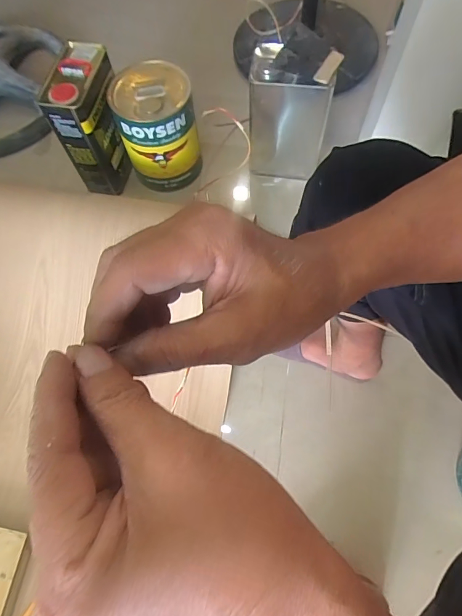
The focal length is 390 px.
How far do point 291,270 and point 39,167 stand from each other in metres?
1.04

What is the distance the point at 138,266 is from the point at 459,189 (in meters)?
0.21

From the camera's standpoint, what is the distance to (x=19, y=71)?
1.09m

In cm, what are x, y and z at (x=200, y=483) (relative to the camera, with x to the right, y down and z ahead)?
(-1.0, 5.8, 13.0)

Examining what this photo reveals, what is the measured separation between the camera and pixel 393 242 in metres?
0.23

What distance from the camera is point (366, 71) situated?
3.396ft

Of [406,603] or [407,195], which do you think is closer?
[407,195]

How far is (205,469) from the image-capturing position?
132mm

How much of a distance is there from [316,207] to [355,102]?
0.89 metres

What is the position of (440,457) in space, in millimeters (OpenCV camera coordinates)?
(381, 271, 710)

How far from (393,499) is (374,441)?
9.8 centimetres

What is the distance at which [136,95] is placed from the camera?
780mm

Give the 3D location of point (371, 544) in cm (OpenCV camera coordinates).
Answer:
(23.1, 38.9, 64.4)

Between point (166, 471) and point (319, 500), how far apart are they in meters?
0.63

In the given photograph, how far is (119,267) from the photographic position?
0.523 ft

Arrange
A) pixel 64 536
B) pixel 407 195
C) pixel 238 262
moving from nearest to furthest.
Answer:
pixel 64 536 < pixel 238 262 < pixel 407 195

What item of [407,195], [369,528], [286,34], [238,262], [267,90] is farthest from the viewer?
[286,34]

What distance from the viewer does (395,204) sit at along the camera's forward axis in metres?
0.24

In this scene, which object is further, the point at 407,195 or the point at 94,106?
the point at 94,106

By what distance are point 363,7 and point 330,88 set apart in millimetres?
717

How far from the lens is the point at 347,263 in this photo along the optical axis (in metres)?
0.21

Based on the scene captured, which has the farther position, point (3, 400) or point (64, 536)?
point (3, 400)

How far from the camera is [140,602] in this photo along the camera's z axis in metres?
0.12
